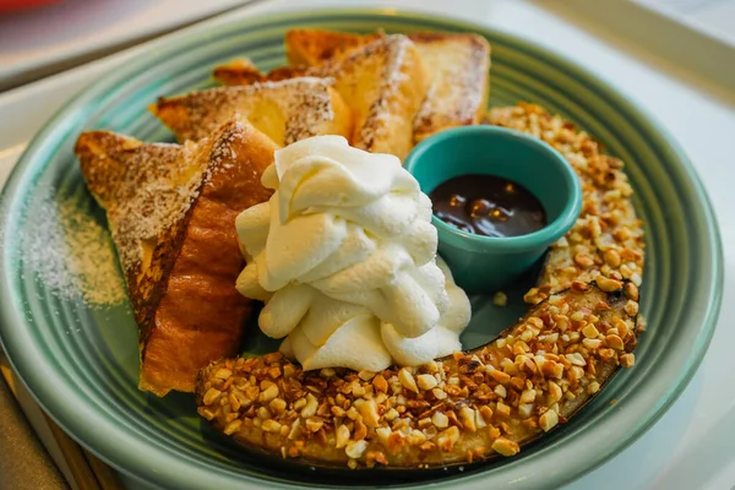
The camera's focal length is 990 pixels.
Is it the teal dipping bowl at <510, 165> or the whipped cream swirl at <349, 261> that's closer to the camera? whipped cream swirl
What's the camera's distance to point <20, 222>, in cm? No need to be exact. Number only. 33
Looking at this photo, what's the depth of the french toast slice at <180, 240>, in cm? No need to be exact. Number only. 31
